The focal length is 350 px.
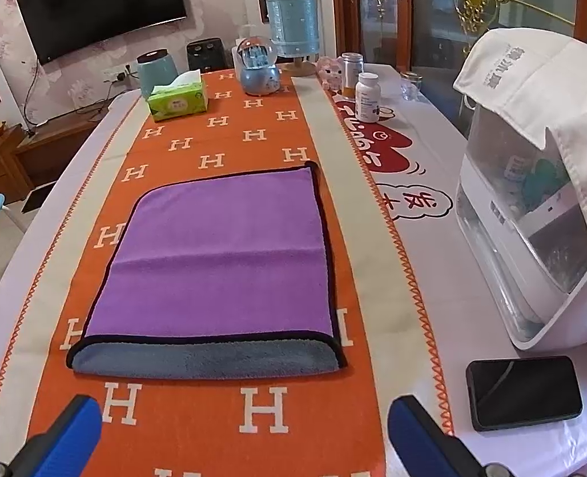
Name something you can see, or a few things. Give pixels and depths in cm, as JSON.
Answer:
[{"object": "black phone", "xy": [523, 392], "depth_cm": 28.1}]

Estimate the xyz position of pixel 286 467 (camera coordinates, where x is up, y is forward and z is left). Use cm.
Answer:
(-19.3, 25.2, 0.1)

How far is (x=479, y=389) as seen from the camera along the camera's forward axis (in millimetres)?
288

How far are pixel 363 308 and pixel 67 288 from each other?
0.390m

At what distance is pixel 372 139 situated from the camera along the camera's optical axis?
2.131 ft

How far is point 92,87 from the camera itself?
2.070 m

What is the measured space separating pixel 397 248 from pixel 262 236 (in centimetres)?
17.4

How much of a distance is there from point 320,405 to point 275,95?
0.738m

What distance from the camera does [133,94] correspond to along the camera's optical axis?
38.71 inches

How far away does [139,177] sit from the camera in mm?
592

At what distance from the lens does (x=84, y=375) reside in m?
0.314

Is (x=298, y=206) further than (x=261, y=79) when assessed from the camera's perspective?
No

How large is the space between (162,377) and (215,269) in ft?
0.484

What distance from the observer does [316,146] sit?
2.060 feet

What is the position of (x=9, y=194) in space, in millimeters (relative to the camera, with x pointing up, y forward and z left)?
(434, 1975, 2078)

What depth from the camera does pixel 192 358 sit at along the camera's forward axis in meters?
0.317

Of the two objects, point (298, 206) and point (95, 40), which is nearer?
point (298, 206)

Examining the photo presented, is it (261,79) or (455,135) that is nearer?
(455,135)
